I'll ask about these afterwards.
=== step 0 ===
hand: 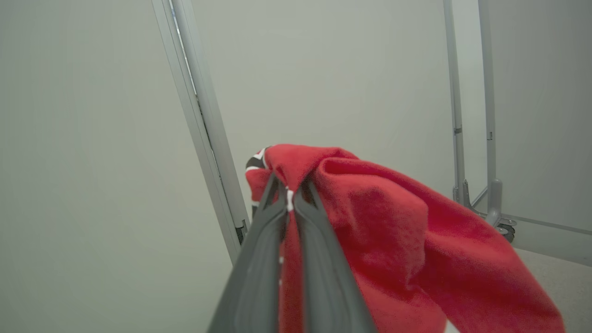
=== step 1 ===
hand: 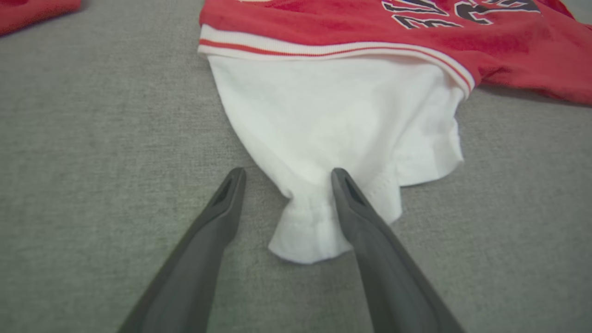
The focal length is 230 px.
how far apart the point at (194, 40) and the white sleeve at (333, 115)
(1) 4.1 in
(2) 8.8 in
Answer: 1
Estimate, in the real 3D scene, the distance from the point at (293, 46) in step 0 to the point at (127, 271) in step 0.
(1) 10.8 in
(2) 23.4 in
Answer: 2
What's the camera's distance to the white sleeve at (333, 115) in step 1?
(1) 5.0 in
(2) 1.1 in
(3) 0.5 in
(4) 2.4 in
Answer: 1
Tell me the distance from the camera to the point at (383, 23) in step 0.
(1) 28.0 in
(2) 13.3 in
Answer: 1
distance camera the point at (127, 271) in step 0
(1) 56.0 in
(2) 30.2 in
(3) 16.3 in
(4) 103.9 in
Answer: 3
